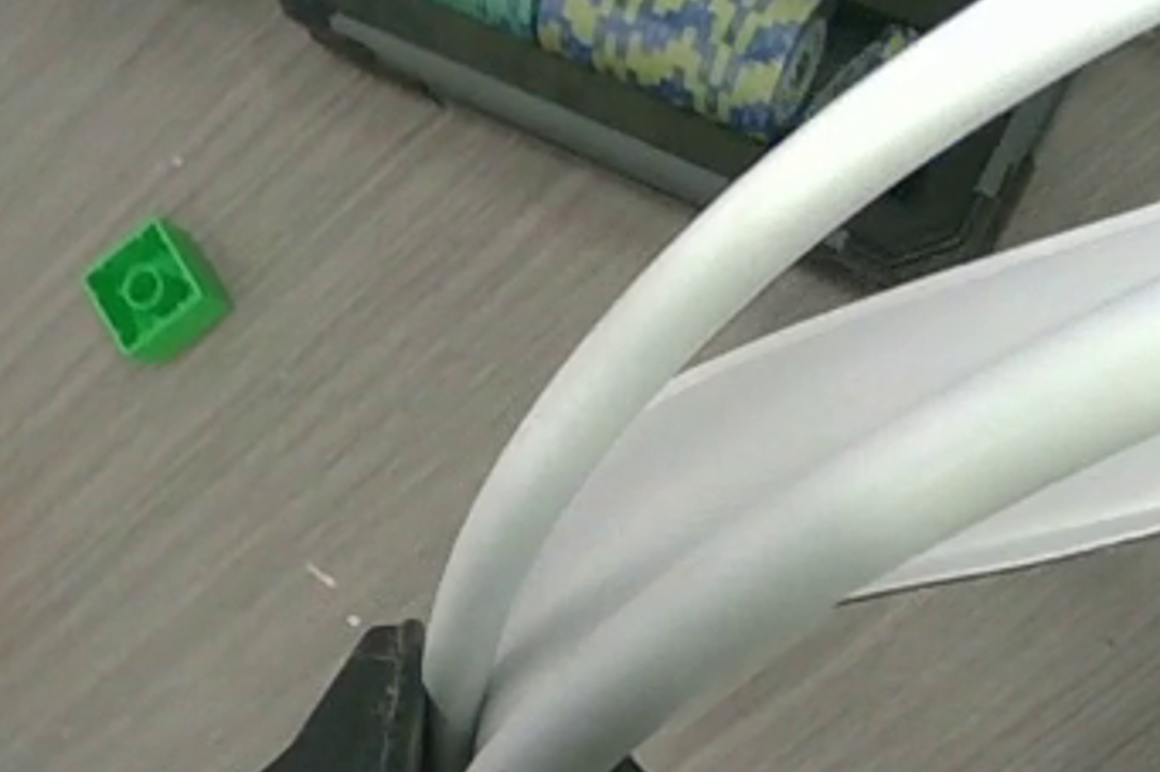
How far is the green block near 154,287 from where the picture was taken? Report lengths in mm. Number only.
457
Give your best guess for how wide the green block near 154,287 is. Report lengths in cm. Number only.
3.9
